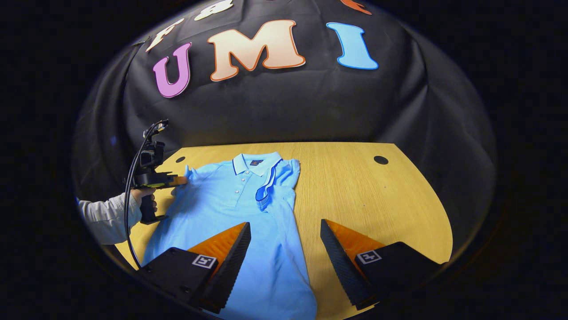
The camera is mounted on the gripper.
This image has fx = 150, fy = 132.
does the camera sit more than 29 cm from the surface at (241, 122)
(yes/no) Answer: Yes
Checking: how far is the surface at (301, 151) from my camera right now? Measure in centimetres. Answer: 49.7 cm
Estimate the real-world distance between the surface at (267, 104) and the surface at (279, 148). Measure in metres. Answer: 0.191 m
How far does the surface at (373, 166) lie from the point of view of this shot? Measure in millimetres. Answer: 384 mm
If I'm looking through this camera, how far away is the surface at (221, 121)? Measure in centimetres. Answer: 51.8 cm
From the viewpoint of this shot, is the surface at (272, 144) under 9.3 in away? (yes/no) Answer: No
